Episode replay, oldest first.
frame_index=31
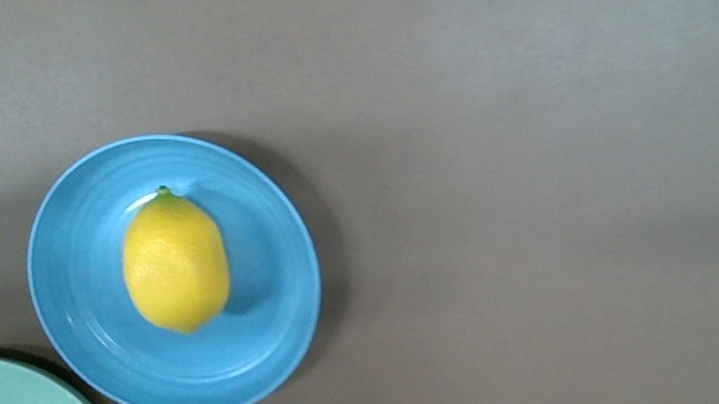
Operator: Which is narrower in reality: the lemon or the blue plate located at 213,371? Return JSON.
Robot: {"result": "lemon"}
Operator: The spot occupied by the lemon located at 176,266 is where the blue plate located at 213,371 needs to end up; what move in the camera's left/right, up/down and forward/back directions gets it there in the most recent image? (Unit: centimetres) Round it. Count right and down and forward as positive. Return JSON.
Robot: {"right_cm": 0, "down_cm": -8, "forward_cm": -7}
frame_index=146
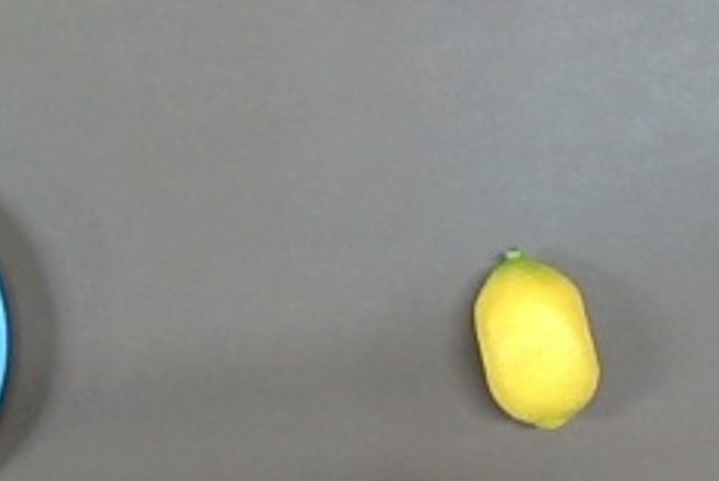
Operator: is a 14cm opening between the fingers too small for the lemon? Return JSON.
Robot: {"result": false}
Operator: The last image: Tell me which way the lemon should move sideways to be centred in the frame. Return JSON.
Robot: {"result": "left"}
